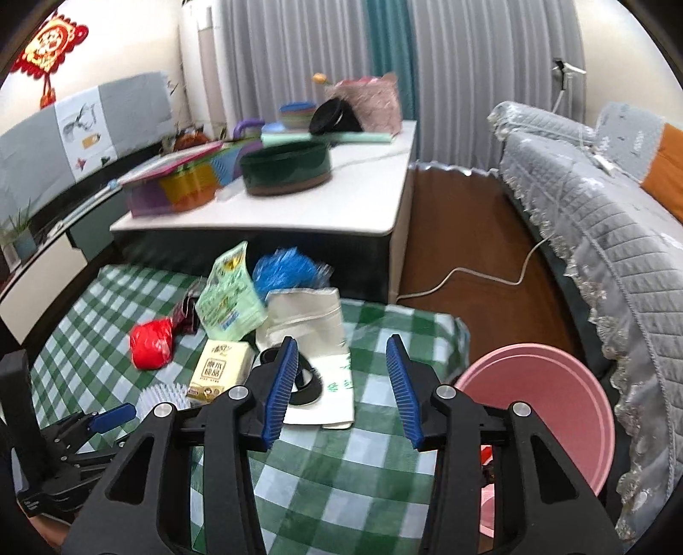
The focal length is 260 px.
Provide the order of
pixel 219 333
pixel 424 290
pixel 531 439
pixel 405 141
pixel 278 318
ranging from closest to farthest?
pixel 531 439
pixel 278 318
pixel 219 333
pixel 405 141
pixel 424 290

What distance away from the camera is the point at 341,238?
0.868 ft

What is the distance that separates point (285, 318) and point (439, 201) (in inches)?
49.89

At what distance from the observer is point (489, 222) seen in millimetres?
1070

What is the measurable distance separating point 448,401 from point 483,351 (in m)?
0.61

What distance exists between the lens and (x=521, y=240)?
36.51 inches

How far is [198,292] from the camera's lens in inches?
14.05

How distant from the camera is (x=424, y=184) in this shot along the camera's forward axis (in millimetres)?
1499

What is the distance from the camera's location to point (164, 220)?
354 millimetres

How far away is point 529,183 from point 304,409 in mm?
1168

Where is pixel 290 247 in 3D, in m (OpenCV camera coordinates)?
(-0.057, -0.037, 0.291)

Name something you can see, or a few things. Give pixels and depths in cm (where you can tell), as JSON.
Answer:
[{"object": "white cable", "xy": [484, 275]}, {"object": "white low table", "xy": [299, 213], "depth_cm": 29.6}, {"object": "dark green round tin", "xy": [286, 169], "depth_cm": 32.8}, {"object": "pink bin", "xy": [542, 405], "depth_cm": 27.6}, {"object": "grey quilted sofa", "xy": [597, 204]}, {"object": "white paper bag", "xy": [320, 325], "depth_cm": 24.4}]

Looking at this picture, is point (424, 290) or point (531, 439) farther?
point (424, 290)

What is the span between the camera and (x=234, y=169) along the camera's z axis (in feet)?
1.37

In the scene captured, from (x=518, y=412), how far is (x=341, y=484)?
16.4 cm

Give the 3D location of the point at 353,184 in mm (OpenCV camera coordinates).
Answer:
(17, -137, 359)

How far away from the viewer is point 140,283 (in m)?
0.40

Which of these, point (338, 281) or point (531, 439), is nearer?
point (531, 439)
